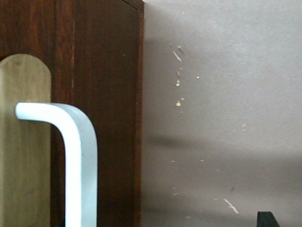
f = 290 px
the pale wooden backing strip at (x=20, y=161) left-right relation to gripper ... Left
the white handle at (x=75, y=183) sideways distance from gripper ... 0.038 m left
